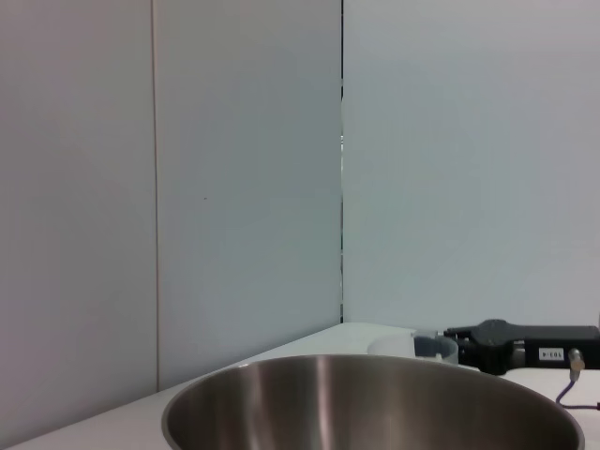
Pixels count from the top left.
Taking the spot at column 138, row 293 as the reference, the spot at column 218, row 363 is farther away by 10.6 cm.
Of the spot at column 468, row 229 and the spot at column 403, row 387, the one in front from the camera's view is the spot at column 403, row 387.
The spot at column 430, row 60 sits 82.9 cm from the camera.
